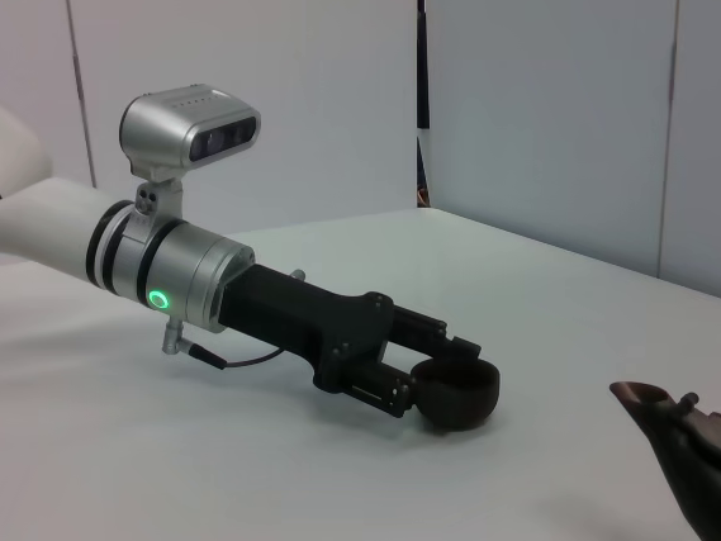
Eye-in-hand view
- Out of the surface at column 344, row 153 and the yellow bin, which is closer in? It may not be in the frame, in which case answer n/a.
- n/a
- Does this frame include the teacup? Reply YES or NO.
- YES
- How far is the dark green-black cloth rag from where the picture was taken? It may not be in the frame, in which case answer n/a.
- n/a
